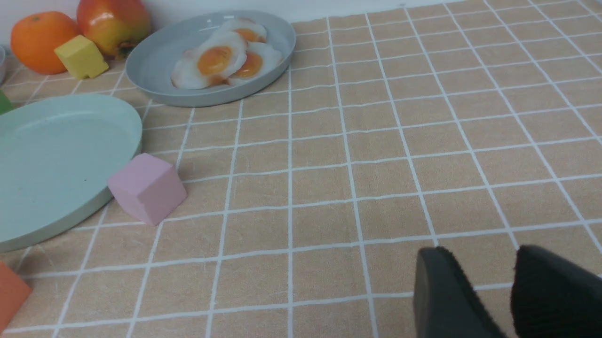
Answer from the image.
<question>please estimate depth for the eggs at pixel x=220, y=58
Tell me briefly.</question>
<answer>The distance from the camera to the eggs at pixel x=220, y=58 is 17.1 inches.</answer>
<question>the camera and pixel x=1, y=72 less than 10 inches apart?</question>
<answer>No.</answer>
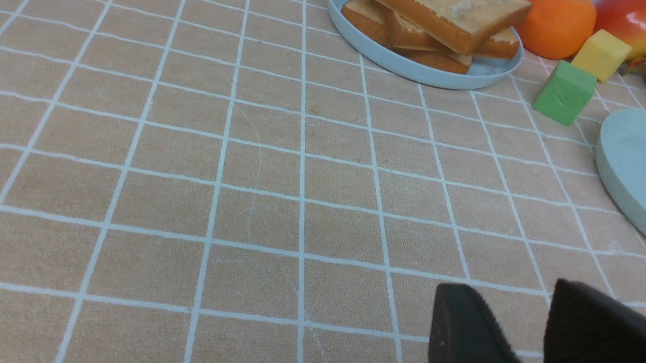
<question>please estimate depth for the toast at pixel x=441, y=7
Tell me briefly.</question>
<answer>The distance from the camera to the toast at pixel x=441, y=7 is 16.1 inches.</answer>
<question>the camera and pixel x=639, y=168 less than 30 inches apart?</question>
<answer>Yes.</answer>
